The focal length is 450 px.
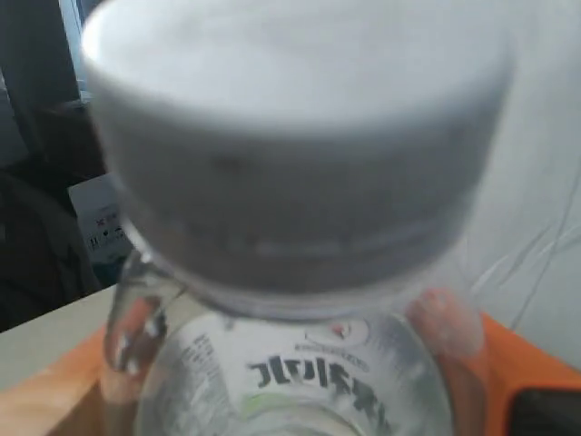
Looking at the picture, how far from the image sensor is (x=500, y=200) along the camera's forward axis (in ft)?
1.964

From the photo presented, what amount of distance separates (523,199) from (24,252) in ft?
5.021

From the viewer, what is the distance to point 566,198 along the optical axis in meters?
0.539

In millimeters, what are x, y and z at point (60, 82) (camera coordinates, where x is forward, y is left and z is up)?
(1923, 974, 501)

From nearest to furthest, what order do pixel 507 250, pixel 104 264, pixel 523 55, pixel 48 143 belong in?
pixel 523 55, pixel 507 250, pixel 104 264, pixel 48 143

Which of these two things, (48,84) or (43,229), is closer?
(43,229)

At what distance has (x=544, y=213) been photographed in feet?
1.847

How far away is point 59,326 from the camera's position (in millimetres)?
777

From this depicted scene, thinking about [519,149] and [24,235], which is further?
[24,235]

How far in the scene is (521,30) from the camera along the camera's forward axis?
1.710ft

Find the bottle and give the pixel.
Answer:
(300, 382)

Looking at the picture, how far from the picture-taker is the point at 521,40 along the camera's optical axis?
1.719 feet

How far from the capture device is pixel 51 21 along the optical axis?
1.849m

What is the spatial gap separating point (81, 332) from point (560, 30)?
81.0cm

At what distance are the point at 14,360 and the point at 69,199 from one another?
807mm

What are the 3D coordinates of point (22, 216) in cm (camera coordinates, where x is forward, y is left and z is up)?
(153.6, 90.8, -5.7)

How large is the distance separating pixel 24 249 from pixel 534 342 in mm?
1525

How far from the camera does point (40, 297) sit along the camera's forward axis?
156.6 centimetres
